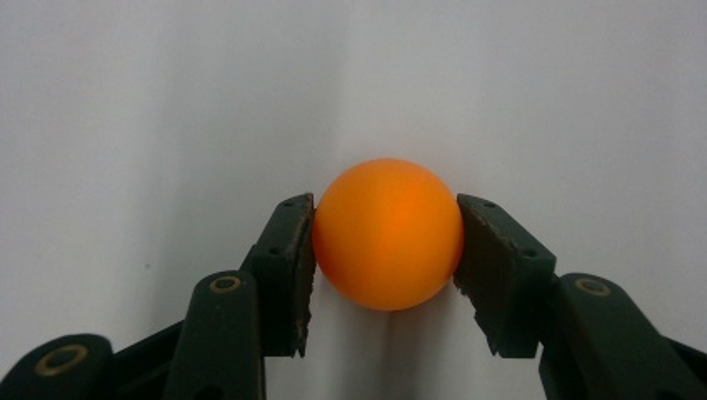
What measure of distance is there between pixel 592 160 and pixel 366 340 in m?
0.094

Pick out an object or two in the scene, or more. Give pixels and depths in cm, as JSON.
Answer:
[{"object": "small orange ball", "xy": [387, 232], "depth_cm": 7.2}]

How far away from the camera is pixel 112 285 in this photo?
0.418ft

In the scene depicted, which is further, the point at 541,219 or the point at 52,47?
the point at 52,47

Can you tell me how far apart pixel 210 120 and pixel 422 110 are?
0.076 metres

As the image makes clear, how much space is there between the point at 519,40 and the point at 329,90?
68 millimetres

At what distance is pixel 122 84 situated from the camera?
0.136 m

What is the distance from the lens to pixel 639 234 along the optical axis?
4.45 inches

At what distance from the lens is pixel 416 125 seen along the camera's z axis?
0.406 ft

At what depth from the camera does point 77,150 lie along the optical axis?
0.443ft

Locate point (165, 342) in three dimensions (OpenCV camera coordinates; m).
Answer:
(-0.033, 0.025, 0.062)

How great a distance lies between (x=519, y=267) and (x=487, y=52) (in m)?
0.090

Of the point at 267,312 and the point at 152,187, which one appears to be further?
the point at 152,187

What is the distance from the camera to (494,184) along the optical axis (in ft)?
0.391

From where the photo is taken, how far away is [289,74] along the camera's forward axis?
0.131 m

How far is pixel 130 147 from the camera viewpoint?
13.3cm

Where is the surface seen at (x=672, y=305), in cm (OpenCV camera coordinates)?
(9.8, 3.2, 11.0)

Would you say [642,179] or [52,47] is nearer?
[642,179]
